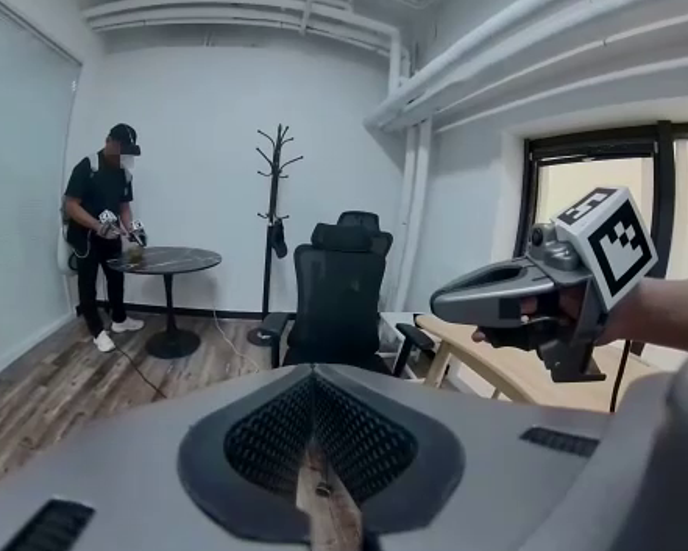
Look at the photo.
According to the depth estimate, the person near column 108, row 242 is 1.14 meters from the camera.
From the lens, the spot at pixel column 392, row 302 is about 2.21 meters away.
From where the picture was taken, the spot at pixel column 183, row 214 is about 1.75 meters away.
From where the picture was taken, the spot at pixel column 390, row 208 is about 2.38 meters away.
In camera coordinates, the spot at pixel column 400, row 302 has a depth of 2.18 meters.
